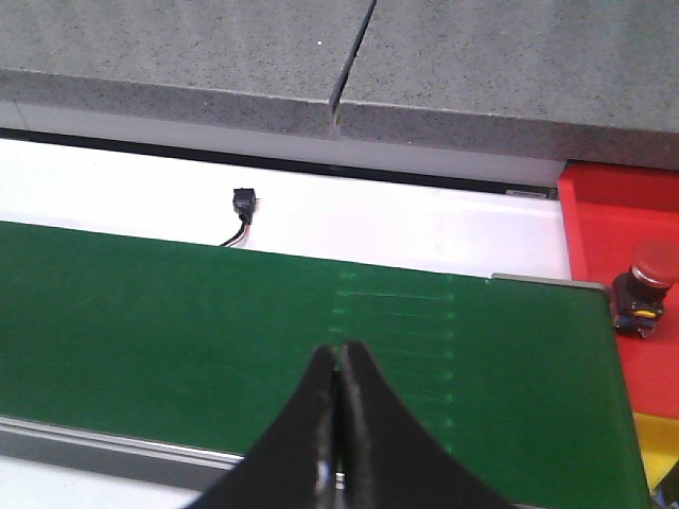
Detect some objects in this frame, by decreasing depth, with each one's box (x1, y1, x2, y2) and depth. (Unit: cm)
black cable connector: [220, 188, 256, 247]; 50.9 cm
red plastic bin: [558, 163, 679, 419]; 50.7 cm
green board: [0, 223, 648, 509]; 33.4 cm

